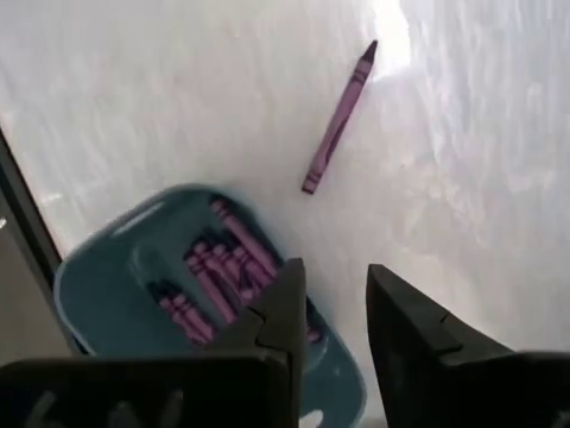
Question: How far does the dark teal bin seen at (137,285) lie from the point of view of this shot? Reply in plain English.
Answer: Depth: 23.6 centimeters.

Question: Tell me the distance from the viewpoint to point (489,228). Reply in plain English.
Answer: 23.6 centimeters from the camera.

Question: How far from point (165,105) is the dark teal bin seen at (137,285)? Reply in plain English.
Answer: About 10.9 centimeters.

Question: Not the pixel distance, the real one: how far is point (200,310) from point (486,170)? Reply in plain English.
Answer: roughly 19.6 centimeters

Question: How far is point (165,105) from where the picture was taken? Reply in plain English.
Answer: Approximately 22.3 centimeters.

